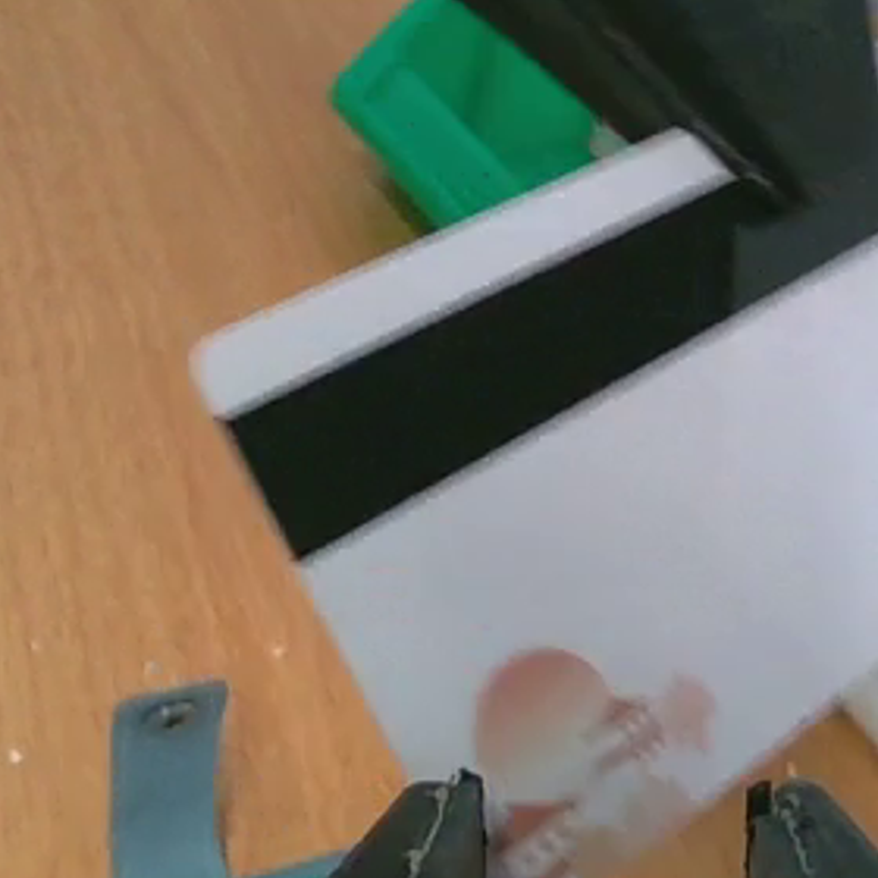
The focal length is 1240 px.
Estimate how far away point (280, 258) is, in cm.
39.9
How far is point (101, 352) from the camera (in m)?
0.344
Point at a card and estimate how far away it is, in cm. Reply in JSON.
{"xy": [625, 462], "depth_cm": 10.4}
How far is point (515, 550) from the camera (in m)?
0.098
